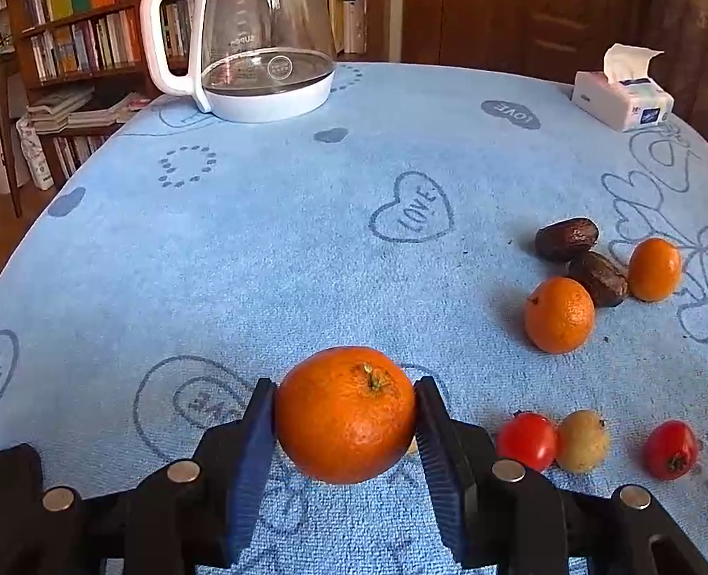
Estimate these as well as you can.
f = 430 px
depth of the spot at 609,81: 16.6in
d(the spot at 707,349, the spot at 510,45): 51.9in
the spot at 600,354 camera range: 8.4in
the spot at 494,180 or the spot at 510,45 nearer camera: The spot at 494,180
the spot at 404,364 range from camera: 8.3in
